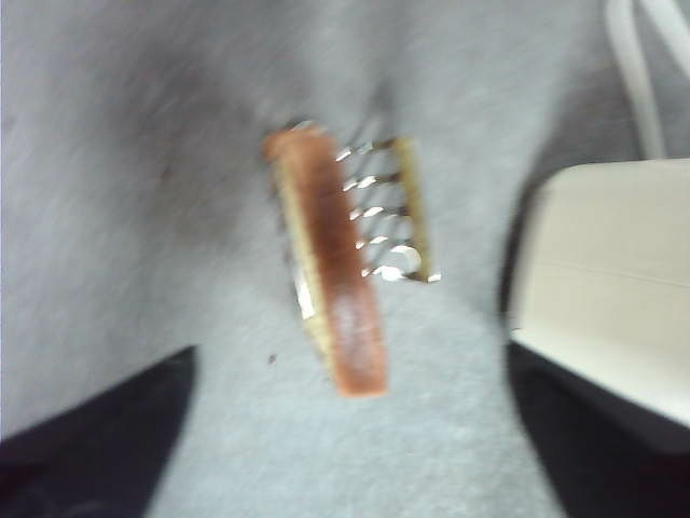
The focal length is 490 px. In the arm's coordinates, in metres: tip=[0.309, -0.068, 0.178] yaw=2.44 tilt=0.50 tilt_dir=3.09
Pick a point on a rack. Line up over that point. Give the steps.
Rack: at (395, 210)
Going straight down, the gripper lands at: (238, 288)
Offset right in the picture ≈ 0.105 m
Offset up in the picture ≈ 0.047 m
Picture right, in the arm's axes = (cos(yaw), sin(yaw)) = (cos(2.44), sin(2.44)) = (-0.764, 0.645)
Picture up, in the arm's axes = (-sin(yaw), cos(yaw)) = (-0.645, -0.764)
Move = offset right · picture right + offset up · picture up = 0.105 · (-0.764, 0.645) + 0.047 · (-0.645, -0.764) = (-0.111, 0.032) m
New position = tip + move = (0.309, -0.068) + (-0.111, 0.032) = (0.198, -0.036) m
Length of the move = √((-0.111)² + 0.032²) = 0.116 m
Lined up to begin with (within 0.02 m)? 0.116 ≥ 0.02, so no
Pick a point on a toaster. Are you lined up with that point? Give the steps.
Toaster: at (613, 270)
Going straight down, the gripper lands at: (238, 288)
Offset right in the picture ≈ 0.194 m
Offset up in the picture ≈ 0.011 m
Picture right, in the arm's axes = (cos(yaw), sin(yaw)) = (cos(2.44), sin(2.44)) = (-0.764, 0.645)
Picture up, in the arm's axes = (-sin(yaw), cos(yaw)) = (-0.645, -0.764)
Move = offset right · picture right + offset up · picture up = 0.194 · (-0.764, 0.645) + 0.011 · (-0.645, -0.764) = (-0.155, 0.117) m
New position = tip + move = (0.309, -0.068) + (-0.155, 0.117) = (0.154, 0.049) m
Length of the move = √((-0.155)² + 0.117²) = 0.194 m
Lined up (within 0.02 m)? 0.194 ≥ 0.02, so no
